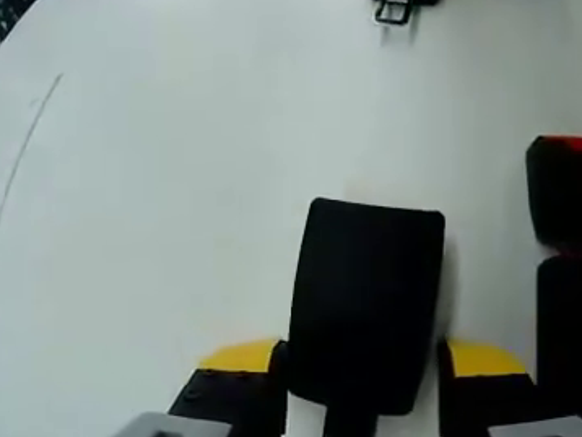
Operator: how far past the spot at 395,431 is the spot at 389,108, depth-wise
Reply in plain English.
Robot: 5.0 cm behind.
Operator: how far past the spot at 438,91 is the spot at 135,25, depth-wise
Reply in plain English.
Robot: 12.0 cm behind.
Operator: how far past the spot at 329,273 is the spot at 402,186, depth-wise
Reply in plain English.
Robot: 3.9 cm behind.
